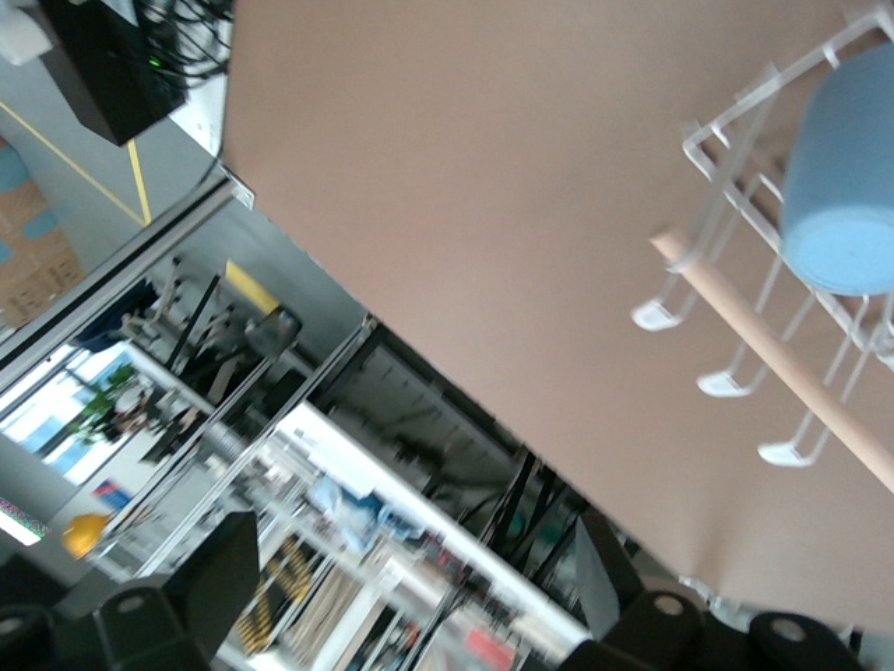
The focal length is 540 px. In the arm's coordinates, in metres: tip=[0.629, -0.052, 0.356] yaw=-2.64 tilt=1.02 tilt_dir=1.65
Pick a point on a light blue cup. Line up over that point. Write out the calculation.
Light blue cup: at (838, 183)
Going straight down, the gripper lands at: (749, 37)
Error right in the image ~ 0.069 m
Error up in the image ~ 0.020 m (as if seen from straight overhead; perspective puts the point's pixel below the landing spot)
Image right, in the arm's axes = (cos(yaw), sin(yaw)) = (cos(-2.64), sin(-2.64)) = (-0.877, -0.481)
Image up, in the arm's axes = (-sin(yaw), cos(yaw)) = (0.481, -0.877)
Move = error right * image right + error up * image up = 0.069 * (-0.877, -0.481) + 0.020 * (0.481, -0.877) = (-0.051, -0.051) m
Target = tip + move = (0.629, -0.052) + (-0.051, -0.051) = (0.578, -0.103) m
Distance to move = sqrt((-0.051)**2 + (-0.051)**2) = 0.072 m
Lined up to begin with (within 0.02 m)? 0.072 >= 0.02, so no
